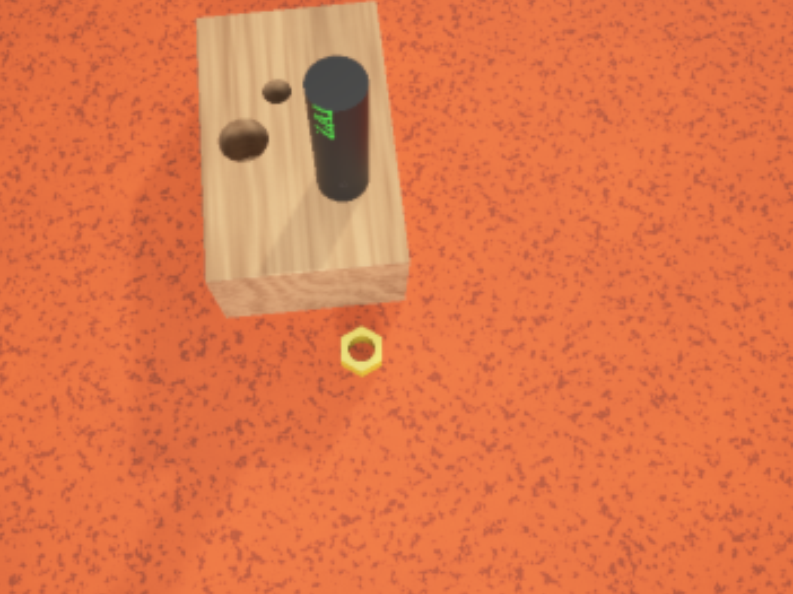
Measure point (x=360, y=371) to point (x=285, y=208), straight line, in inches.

2.7

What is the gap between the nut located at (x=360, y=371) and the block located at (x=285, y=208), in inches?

0.5

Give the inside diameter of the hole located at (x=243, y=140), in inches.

0.8

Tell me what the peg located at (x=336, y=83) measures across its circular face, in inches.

0.8

